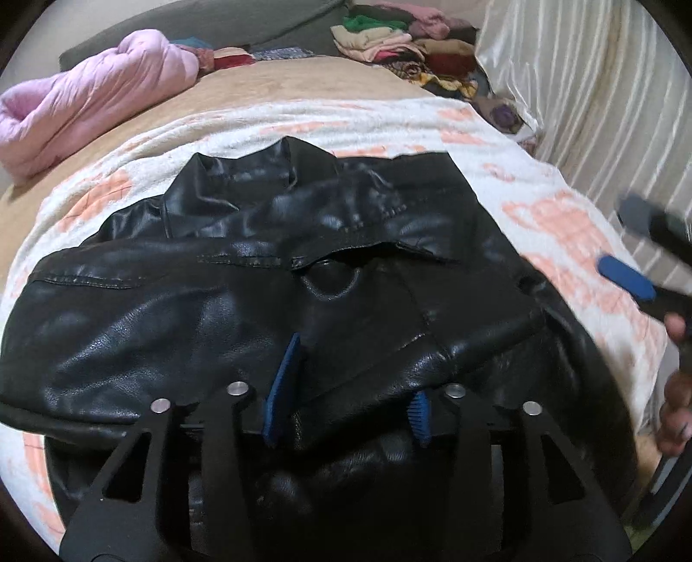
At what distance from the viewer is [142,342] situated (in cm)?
11.3

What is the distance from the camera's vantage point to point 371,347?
0.423ft

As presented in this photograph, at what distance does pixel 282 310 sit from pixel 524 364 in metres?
0.173

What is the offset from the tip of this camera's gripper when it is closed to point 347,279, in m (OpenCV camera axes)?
(0.001, -0.032, 0.034)

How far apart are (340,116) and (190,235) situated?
1.221ft

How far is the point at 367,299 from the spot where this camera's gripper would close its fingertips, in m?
0.033

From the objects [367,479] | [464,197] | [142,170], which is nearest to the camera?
[367,479]

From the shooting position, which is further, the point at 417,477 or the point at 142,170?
the point at 142,170

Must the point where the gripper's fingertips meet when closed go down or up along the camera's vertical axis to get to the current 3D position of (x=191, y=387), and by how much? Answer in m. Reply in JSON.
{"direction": "down", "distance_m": 0.021}

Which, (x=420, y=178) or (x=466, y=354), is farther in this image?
(x=420, y=178)

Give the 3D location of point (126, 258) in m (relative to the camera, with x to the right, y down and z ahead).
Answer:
(-0.159, -0.012, 0.145)

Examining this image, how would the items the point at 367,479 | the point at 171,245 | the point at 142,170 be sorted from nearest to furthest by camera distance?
the point at 367,479
the point at 171,245
the point at 142,170

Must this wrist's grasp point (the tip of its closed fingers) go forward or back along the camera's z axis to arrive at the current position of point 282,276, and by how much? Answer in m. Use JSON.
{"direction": "forward", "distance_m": 0.031}

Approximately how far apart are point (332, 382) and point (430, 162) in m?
0.245

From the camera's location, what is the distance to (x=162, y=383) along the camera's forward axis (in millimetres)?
105

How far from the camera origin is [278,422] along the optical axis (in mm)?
69

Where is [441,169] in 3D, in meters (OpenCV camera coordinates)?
(0.103, -0.113, 0.255)

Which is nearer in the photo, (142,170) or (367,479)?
(367,479)

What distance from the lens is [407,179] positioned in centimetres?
23.9

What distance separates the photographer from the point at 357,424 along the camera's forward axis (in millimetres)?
112

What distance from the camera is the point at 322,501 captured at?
0.315 ft

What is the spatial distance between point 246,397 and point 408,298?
0.334 feet

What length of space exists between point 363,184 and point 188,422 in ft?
0.702

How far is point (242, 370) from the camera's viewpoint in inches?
4.70

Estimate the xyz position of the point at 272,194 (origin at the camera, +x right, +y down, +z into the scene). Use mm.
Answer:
(-68, -75, 233)

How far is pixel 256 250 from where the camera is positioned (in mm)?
172

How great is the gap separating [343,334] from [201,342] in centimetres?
7.7
